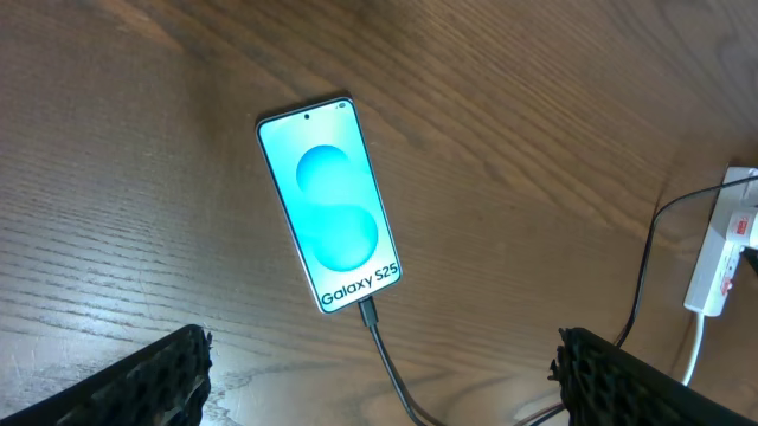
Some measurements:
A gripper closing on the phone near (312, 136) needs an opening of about seven centimetres.
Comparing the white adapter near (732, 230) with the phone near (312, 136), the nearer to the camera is the phone.
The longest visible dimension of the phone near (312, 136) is fourteen centimetres.
